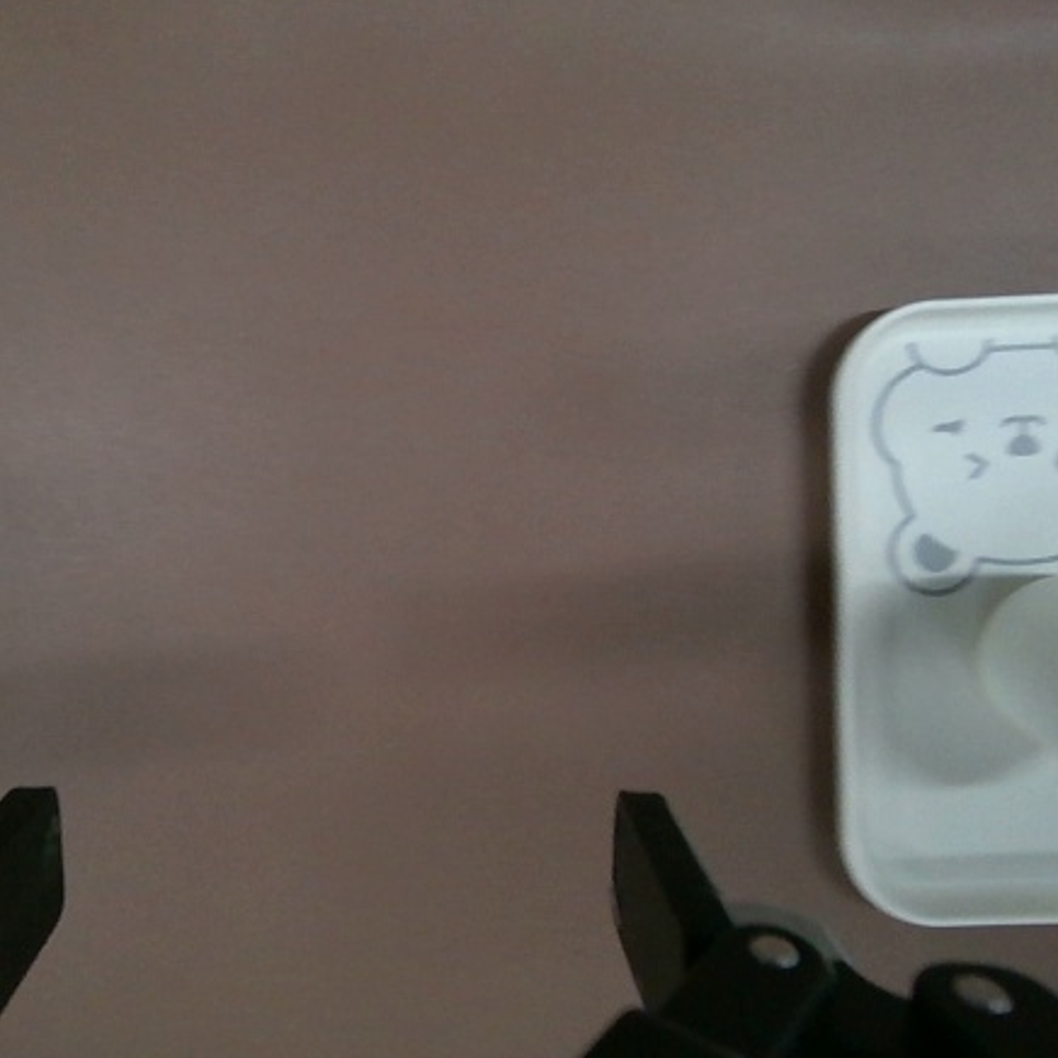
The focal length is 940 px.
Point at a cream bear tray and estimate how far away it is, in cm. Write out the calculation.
Pixel: (1000, 421)
Opposite edges: (998, 299), (998, 920)
Apparent size = 920 - 299 = 621 px
True size ~ 22.0 cm
Distance from the camera = focal length * true size / apparent size = 940 * 22.0 / 621 = 33.3 cm
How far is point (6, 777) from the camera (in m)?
0.360
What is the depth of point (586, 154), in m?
0.333
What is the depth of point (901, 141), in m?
0.327
